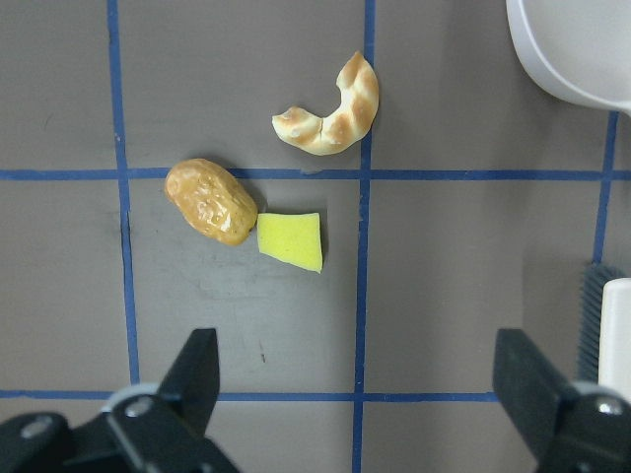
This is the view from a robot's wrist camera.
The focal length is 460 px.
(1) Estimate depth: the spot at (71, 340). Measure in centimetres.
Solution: 47.6 cm
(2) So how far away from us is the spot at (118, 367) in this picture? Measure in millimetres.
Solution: 482 mm
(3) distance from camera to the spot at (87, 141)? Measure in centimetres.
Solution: 44.3 cm
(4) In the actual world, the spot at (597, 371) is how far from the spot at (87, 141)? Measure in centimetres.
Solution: 56.1 cm
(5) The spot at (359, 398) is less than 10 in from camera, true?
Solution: no
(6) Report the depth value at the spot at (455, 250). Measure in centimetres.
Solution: 46.5 cm
